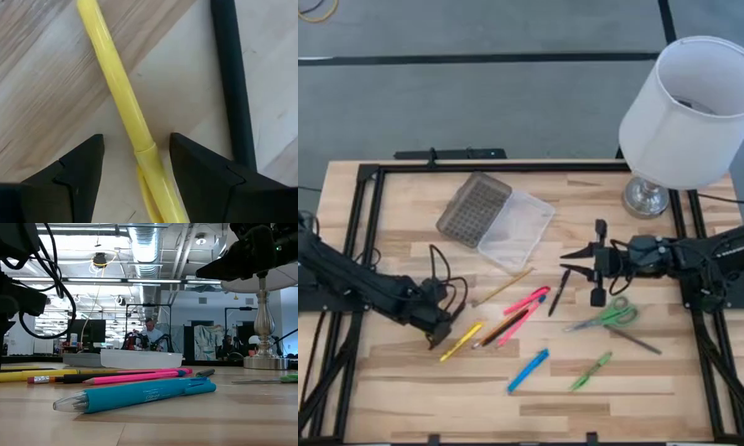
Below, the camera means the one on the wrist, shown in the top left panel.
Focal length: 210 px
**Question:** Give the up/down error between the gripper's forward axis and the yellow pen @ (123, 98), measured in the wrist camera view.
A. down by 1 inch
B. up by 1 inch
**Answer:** B.

